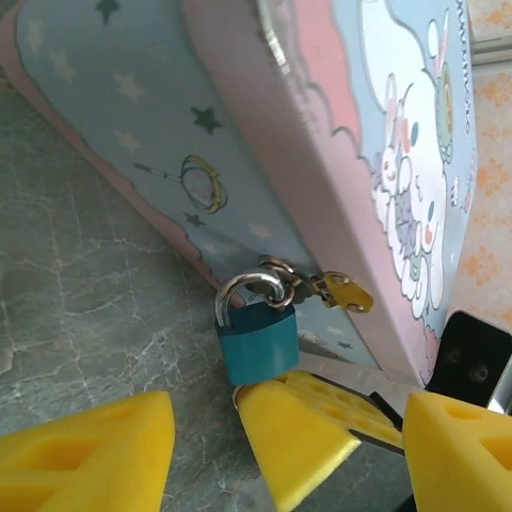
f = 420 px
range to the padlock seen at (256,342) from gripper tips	1.3 inches.
